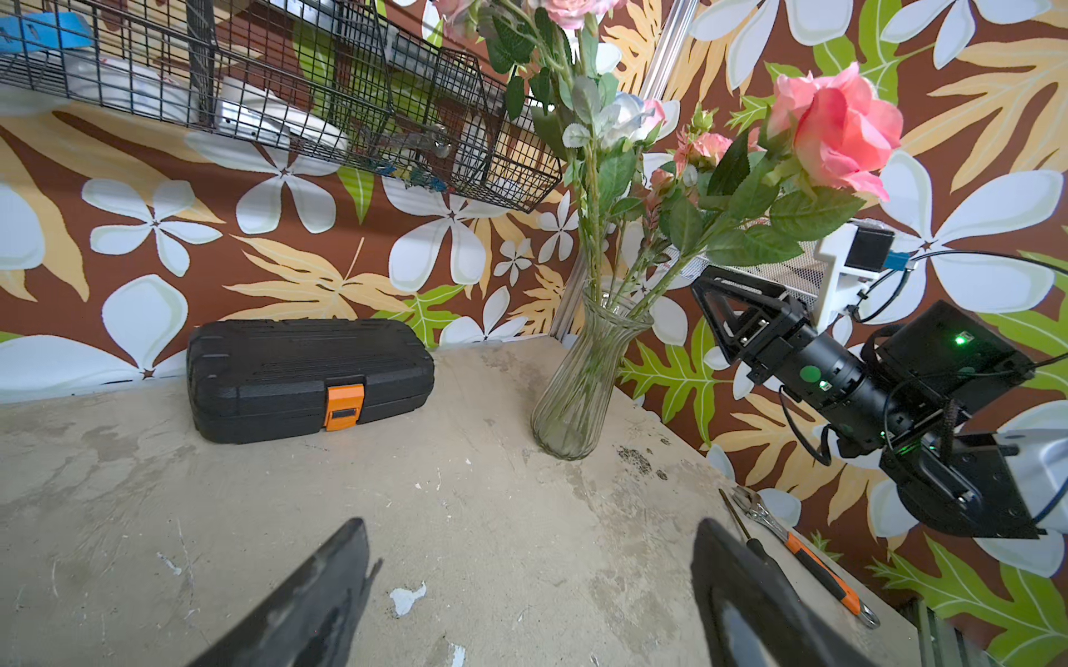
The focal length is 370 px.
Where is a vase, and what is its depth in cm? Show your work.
Pixel: (573, 406)
Endpoints: (554, 456), (622, 298)
Apparent size = √((622 − 554)² + (456 − 298)²) = 172 px
Actual size ≈ 22.1 cm
Depth = focal length × actual size ÷ apparent size = 370 × 22.1 ÷ 172 = 47.5 cm
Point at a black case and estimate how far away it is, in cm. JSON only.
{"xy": [261, 367], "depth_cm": 37.9}
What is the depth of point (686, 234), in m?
0.348
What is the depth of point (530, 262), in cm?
77.9
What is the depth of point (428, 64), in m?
0.438
